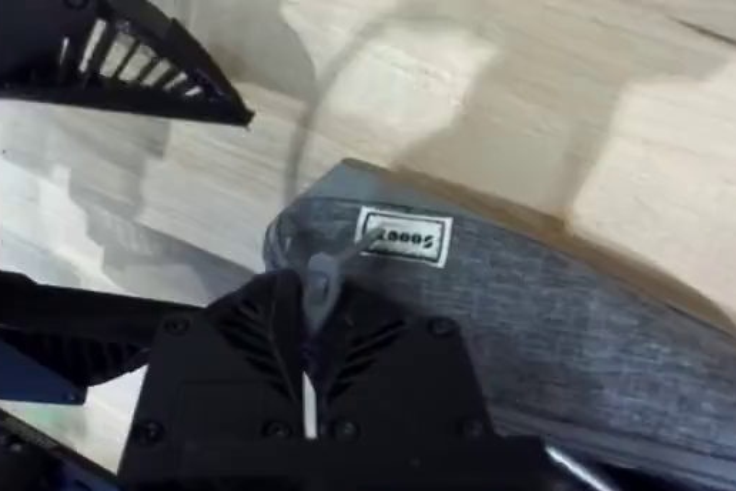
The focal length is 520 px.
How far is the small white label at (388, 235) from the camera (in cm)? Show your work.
Real span ≈ 3.8 cm
Opposite edges: (357, 231), (448, 243)
Apparent span = √((448 − 357)² + (243 − 231)²) = 92 px
Depth = focal length × real span ÷ apparent span = 520 × 3.8 ÷ 92 = 21.5 cm
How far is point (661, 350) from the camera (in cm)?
19.2
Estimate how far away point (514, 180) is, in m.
0.23
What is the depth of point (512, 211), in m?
0.23
